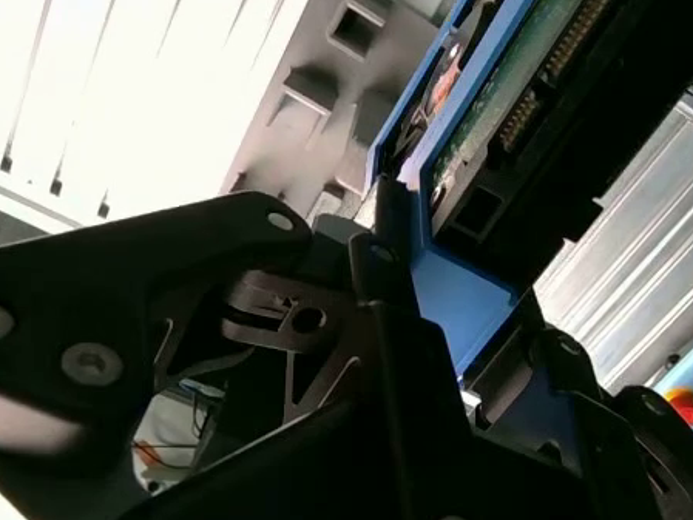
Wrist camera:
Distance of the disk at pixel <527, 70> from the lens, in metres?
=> 0.120
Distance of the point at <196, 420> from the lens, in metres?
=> 1.521
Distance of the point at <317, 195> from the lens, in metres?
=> 0.490
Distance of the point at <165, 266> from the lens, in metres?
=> 0.090
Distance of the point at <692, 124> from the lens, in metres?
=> 0.447
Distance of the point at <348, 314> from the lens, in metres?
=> 0.111
